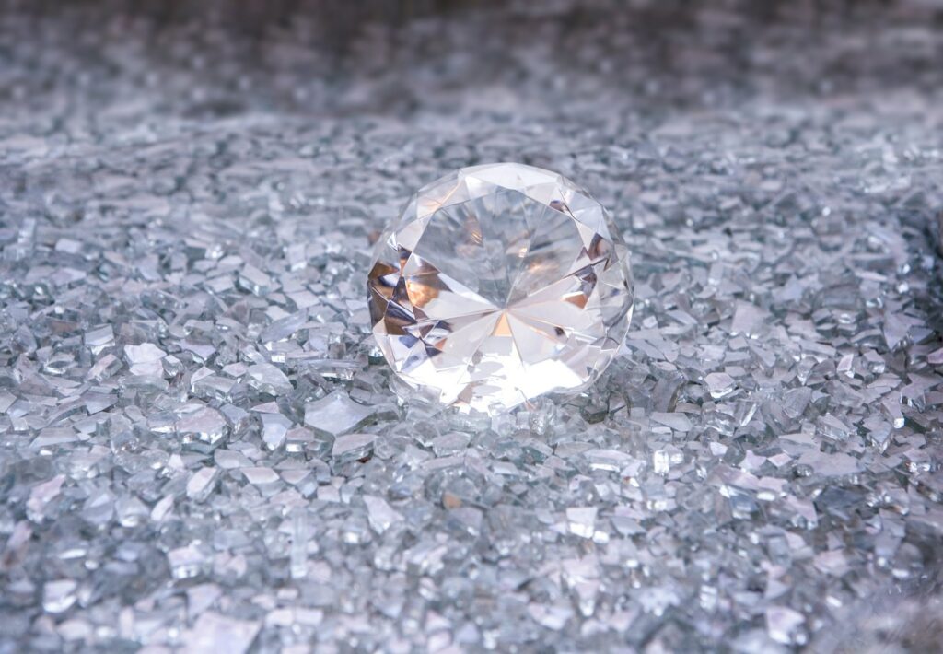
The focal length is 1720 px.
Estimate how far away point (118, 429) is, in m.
0.27
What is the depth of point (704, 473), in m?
0.26
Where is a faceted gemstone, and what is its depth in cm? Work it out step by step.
Location: (501, 287)
Edge pixels: (370, 314), (627, 262)
Size in pixels = √((627 − 370)² + (314 − 262)²) = 262 px
True size ≈ 4.0 cm
Depth = focal length × true size / size in pixels = 1720 × 4.0 / 262 = 26.3 cm
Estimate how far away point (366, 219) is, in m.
0.34
